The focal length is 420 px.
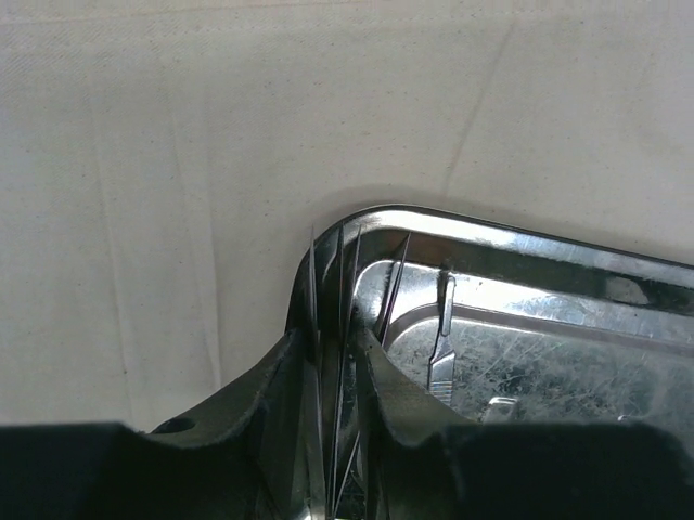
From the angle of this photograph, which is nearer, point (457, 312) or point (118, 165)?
point (118, 165)

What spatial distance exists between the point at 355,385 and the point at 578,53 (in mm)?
139

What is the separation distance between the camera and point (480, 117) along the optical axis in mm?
141

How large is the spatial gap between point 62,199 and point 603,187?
186 mm

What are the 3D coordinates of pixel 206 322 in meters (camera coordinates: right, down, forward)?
(-0.053, 0.021, 0.151)

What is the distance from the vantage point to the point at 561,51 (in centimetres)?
13.9

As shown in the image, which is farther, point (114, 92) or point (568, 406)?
point (568, 406)

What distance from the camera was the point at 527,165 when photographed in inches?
5.79

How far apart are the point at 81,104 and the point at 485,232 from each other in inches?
5.39

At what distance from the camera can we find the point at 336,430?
0.538 ft

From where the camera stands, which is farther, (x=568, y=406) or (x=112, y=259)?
(x=568, y=406)

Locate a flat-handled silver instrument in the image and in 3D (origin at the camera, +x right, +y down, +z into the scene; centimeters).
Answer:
(441, 352), at (3.4, 3.4, 16.2)

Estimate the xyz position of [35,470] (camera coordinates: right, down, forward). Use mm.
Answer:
(-24, 15, 31)

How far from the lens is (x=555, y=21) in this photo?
0.14 m

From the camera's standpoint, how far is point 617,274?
0.518ft

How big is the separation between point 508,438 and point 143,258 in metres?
0.14

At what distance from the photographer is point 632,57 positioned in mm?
142

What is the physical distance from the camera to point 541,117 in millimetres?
143
